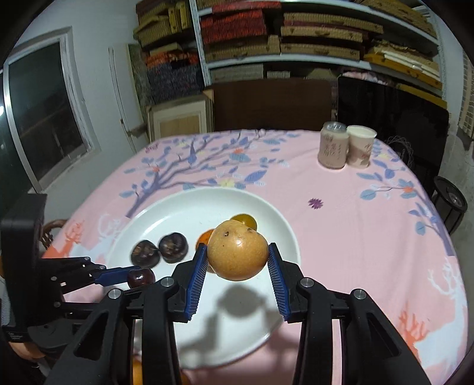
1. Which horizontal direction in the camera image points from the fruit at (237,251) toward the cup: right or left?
right
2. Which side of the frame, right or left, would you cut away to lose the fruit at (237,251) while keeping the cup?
left
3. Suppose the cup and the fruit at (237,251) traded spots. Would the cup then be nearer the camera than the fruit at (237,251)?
yes
